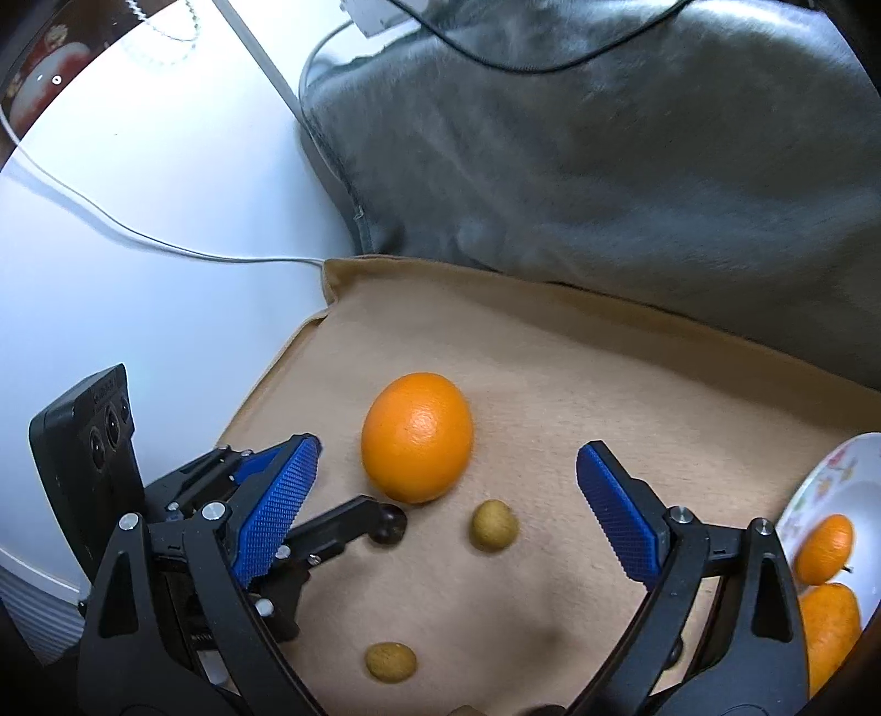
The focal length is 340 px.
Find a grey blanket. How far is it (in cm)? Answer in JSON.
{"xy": [699, 172], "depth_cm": 9.7}
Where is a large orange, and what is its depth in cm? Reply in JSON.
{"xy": [417, 436], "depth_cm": 16.4}
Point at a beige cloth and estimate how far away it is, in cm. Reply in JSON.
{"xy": [723, 421], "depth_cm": 13.7}
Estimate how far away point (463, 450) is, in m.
0.178
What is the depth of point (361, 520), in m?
0.131
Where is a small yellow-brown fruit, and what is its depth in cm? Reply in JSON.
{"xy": [494, 523], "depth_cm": 15.4}
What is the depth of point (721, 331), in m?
0.146
